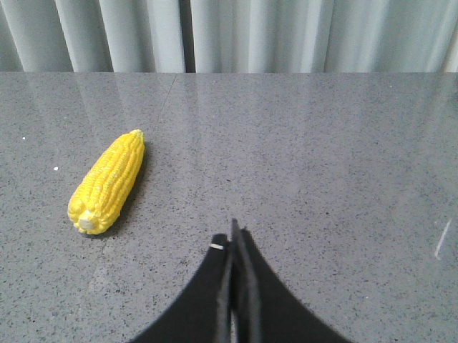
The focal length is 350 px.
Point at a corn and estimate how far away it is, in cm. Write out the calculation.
Position in the image: (97, 200)
Opposite edges: (91, 168), (128, 193)
Span in pixels = √((128 - 91)² + (193 - 168)²) = 45 px
True span ≈ 4.8 cm
Distance = focal length × true span / span in pixels = 350 × 4.8 / 45 = 37.3 cm
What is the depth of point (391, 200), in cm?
41.3
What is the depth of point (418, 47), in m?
0.717
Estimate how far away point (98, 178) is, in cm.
37.5
